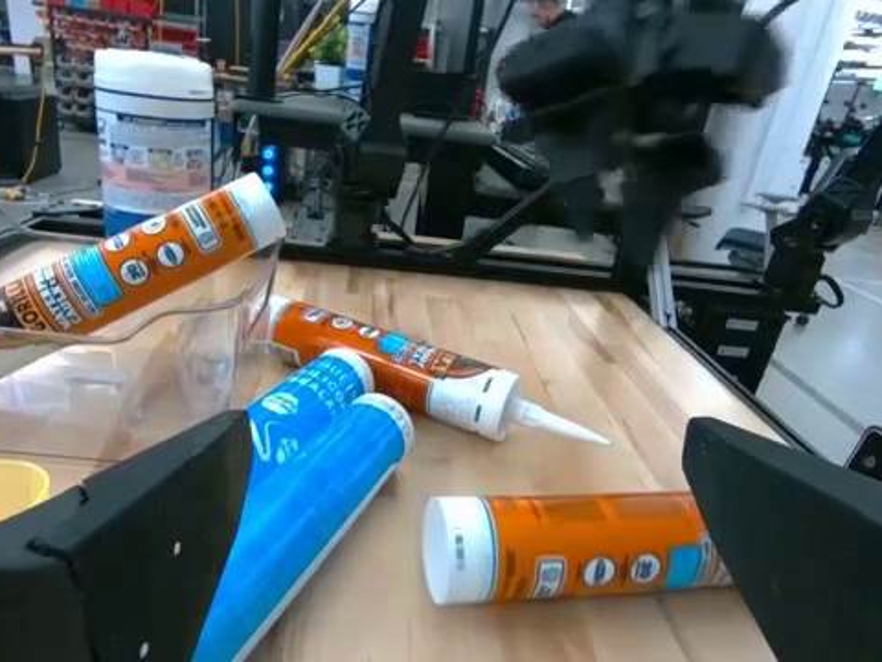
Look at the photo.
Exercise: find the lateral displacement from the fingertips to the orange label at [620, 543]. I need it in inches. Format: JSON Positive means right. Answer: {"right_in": 3.2}
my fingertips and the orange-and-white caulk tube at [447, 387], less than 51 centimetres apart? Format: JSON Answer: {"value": true}
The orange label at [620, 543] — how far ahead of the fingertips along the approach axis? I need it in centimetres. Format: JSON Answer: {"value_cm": 13.0}
